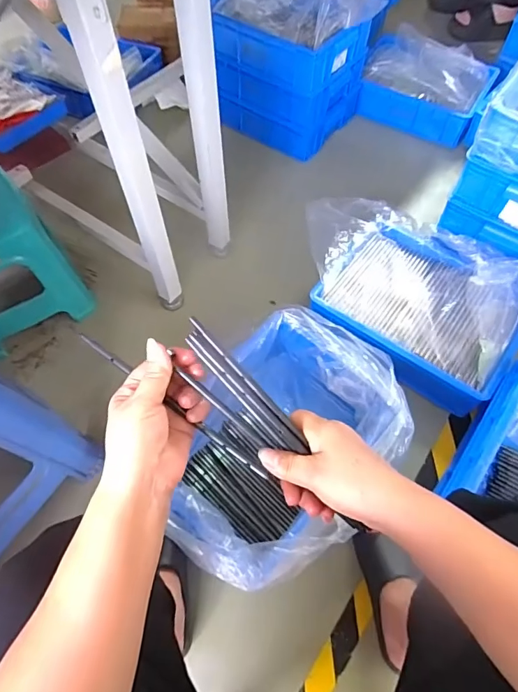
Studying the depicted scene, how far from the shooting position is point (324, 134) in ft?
4.496

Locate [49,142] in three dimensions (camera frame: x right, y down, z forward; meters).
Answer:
(-0.547, -0.529, 1.140)

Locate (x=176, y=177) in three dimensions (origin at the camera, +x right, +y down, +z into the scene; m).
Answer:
(-0.192, -0.394, 1.026)

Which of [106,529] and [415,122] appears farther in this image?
[415,122]

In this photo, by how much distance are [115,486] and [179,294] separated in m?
0.740

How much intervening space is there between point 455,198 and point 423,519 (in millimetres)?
849

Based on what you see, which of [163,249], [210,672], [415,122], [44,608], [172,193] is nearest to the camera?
[44,608]

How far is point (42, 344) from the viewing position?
1.006 metres

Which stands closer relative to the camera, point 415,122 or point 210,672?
point 210,672

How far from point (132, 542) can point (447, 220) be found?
0.967m

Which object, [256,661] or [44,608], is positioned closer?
[44,608]

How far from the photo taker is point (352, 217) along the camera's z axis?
1075mm

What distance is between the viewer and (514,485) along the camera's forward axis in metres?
0.733

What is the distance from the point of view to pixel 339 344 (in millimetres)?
855

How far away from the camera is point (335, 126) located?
1.402 meters

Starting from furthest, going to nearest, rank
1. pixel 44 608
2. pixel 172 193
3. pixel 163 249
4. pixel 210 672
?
pixel 172 193, pixel 163 249, pixel 210 672, pixel 44 608

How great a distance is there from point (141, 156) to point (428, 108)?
1061 millimetres

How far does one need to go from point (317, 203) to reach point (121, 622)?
3.324 ft

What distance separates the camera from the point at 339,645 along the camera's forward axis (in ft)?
2.366

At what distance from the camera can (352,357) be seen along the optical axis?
846mm

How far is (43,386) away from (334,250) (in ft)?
2.373

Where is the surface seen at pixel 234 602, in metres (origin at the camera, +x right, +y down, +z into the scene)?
(-0.042, 0.444, 0.756)

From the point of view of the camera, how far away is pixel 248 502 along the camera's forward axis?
80.9 centimetres
